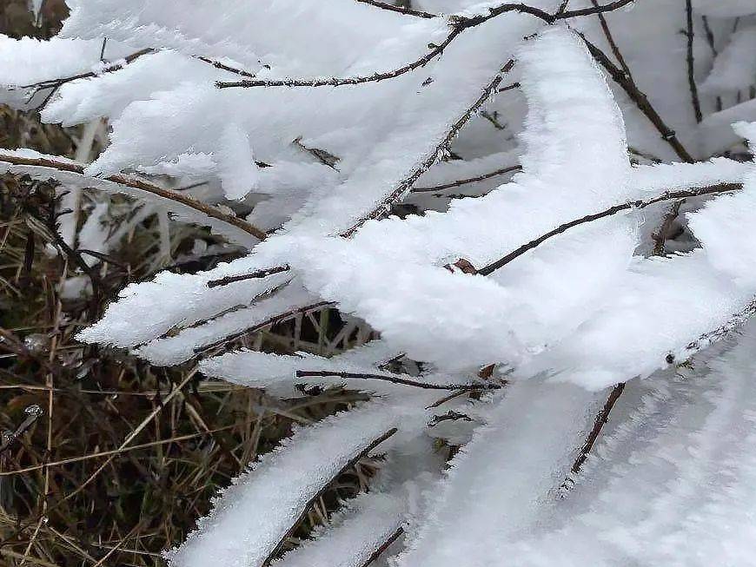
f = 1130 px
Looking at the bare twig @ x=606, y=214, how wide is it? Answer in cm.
About 0.2 cm across.

